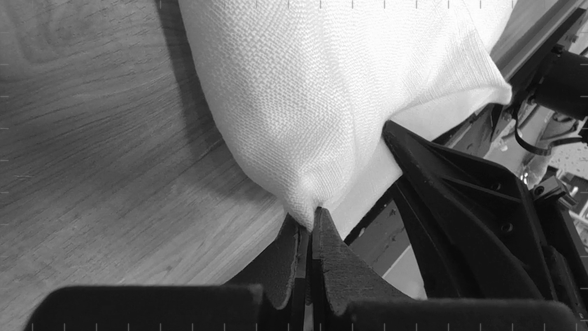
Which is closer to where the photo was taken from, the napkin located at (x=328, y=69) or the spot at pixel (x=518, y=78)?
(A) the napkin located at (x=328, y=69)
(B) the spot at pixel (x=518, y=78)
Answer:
A
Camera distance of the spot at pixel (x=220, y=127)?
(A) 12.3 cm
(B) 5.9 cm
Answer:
A
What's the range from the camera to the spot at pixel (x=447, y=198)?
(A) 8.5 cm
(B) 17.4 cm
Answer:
B
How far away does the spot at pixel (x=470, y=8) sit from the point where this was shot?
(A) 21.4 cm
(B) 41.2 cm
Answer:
A
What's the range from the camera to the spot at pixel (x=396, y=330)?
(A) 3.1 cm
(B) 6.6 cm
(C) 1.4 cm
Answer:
A
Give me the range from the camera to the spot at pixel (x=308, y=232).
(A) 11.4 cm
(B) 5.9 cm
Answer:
A
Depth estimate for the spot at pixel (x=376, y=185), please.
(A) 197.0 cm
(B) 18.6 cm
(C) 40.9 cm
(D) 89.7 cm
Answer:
B
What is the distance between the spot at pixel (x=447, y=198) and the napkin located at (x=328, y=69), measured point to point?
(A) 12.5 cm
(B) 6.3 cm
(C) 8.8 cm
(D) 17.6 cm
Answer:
C
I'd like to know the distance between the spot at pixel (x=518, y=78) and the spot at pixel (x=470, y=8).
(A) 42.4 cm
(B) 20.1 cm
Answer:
B
